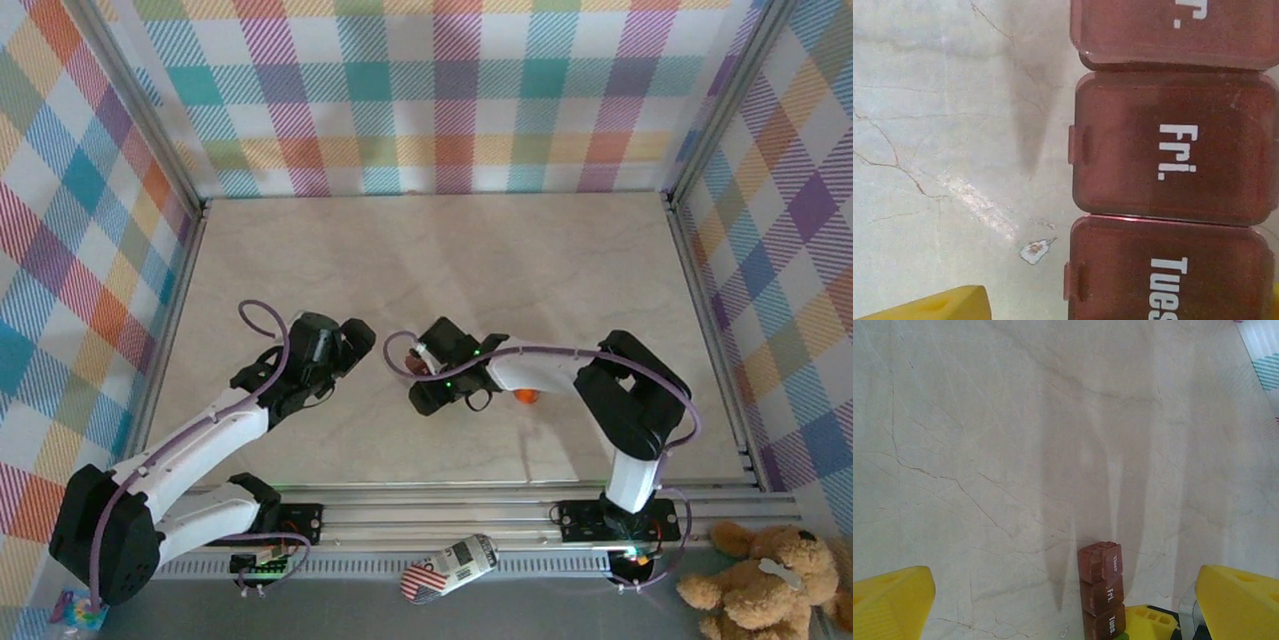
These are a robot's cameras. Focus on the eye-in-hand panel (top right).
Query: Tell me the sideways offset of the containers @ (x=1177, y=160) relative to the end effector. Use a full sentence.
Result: The TCP must translate sideways to align with the containers @ (x=1177, y=160), by 1 cm to the right.
